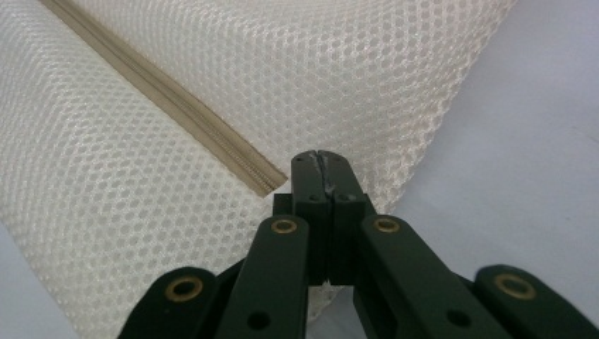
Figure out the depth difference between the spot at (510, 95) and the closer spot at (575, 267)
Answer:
Estimated 0.029 m.
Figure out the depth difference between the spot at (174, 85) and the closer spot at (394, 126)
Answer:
Estimated 0.046 m.
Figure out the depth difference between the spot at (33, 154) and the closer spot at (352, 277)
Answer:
Estimated 0.043 m.
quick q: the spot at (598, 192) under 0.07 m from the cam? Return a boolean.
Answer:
false
